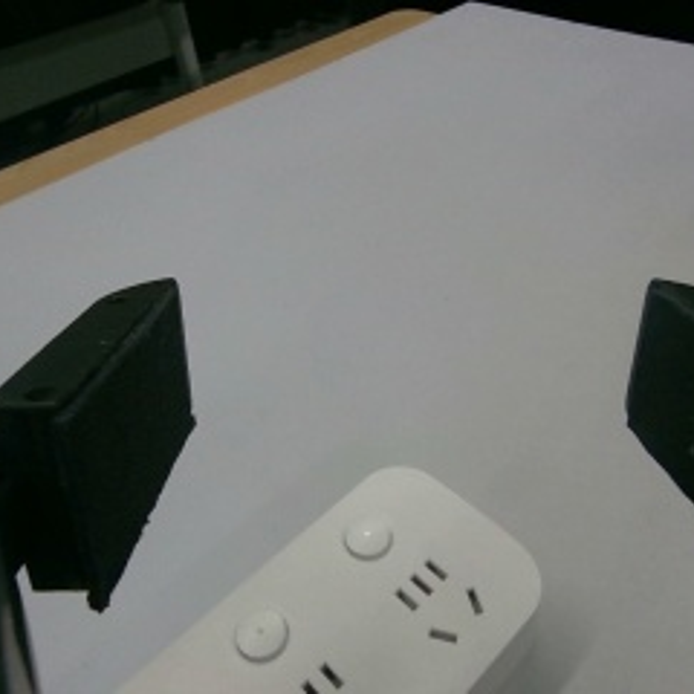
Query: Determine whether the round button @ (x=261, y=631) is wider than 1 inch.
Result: No
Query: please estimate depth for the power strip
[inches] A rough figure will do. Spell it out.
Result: Seven inches
